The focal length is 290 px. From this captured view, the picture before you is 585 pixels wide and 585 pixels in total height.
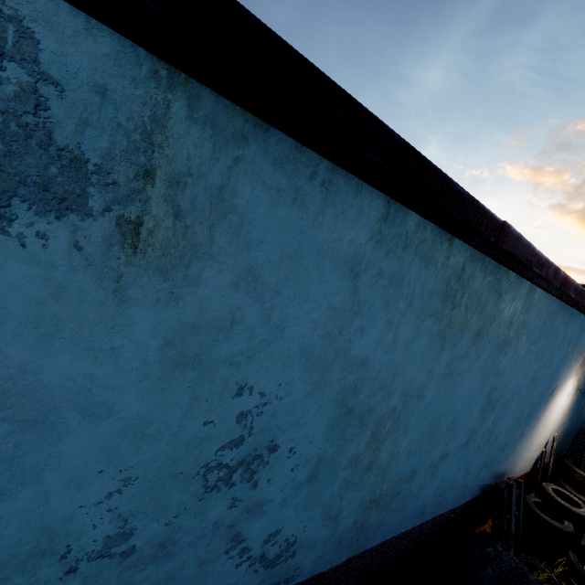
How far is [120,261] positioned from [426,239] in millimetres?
1840

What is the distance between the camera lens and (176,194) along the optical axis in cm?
115

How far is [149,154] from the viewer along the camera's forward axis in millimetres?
1064

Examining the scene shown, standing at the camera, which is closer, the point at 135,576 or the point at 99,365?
the point at 99,365

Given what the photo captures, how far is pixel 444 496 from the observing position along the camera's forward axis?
3781 millimetres

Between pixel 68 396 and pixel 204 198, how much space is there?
96 cm

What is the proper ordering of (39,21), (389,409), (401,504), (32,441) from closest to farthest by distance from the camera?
(39,21)
(32,441)
(389,409)
(401,504)

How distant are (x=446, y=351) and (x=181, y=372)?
2300 millimetres

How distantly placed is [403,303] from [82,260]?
1.89 meters

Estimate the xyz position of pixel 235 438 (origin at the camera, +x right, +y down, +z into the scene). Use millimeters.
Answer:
(-328, 837, 1679)

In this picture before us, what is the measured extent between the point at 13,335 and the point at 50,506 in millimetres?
817

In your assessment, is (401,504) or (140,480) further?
(401,504)

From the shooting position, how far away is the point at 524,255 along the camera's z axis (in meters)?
2.67

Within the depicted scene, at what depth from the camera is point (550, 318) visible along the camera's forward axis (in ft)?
12.5

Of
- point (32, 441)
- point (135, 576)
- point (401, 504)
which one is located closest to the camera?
point (32, 441)

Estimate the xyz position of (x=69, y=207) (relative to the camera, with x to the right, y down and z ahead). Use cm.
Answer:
(-76, -29, 99)

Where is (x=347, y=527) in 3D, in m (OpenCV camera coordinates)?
(0.51, 2.17, 2.69)

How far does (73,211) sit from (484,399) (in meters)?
4.22

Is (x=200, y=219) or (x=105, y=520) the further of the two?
(x=105, y=520)

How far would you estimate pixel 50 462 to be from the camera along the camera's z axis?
1.21 m

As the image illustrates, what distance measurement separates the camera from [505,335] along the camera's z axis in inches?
127

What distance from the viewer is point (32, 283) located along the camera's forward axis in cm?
100

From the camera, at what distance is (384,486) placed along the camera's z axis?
2820 mm
